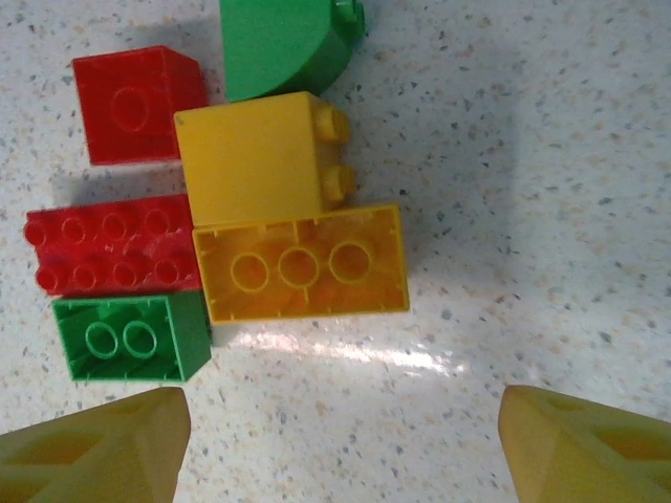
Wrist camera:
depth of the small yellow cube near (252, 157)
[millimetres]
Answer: Roughly 109 mm.
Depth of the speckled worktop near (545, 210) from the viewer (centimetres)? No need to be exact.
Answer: Approximately 13 cm.
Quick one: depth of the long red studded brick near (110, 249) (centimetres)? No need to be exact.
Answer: That's 14 cm.
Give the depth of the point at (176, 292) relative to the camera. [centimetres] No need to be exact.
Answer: The depth is 14 cm.
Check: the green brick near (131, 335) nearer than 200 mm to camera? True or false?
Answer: true
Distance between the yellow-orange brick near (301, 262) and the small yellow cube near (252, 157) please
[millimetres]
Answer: It comes to 35 mm.
